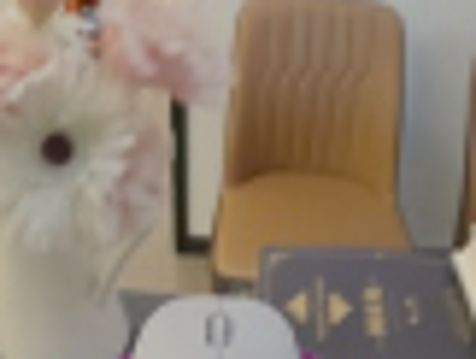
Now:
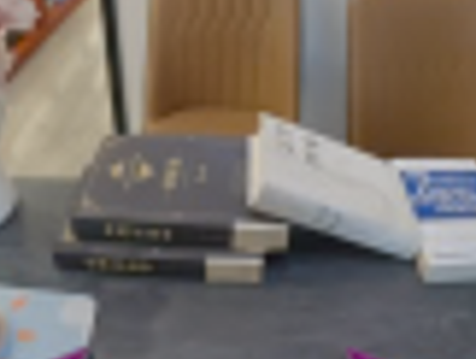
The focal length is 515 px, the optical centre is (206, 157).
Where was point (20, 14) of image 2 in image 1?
[212, 78]
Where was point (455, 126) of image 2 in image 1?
out of view
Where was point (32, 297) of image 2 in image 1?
out of view
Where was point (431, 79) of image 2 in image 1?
out of view
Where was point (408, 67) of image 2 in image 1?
out of view
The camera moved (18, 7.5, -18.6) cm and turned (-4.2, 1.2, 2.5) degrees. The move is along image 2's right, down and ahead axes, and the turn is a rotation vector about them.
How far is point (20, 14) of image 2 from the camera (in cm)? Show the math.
Same point in image 1: (212, 78)
Lens distortion: too large to triangulate
Estimated depth ≈ 47.6 cm
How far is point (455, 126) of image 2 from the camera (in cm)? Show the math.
Same point in image 1: out of view, so can't triangulate
Estimated depth ≈ 116.1 cm
